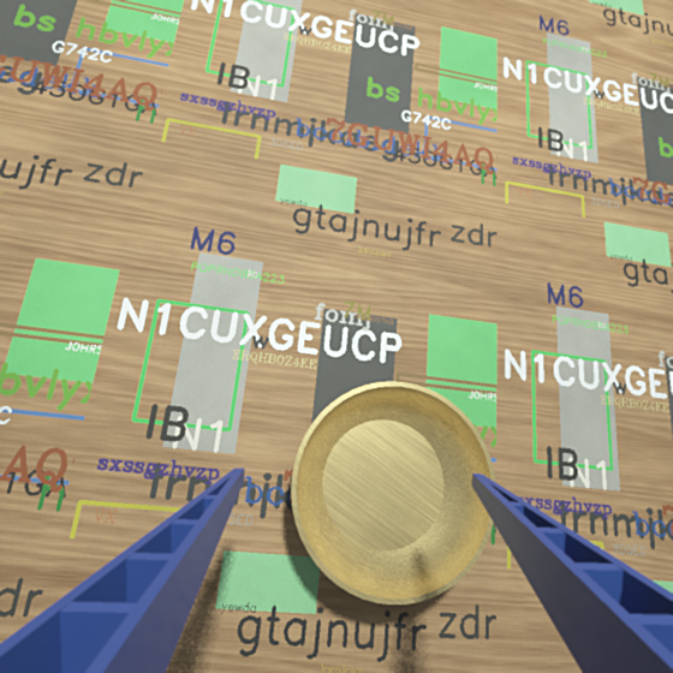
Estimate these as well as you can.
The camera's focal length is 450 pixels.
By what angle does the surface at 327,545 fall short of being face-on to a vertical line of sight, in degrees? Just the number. 51
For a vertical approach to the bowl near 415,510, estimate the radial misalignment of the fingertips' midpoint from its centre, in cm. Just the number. 2.4
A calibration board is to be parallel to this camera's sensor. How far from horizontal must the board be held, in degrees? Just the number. 17
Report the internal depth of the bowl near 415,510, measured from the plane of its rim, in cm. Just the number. 2.0
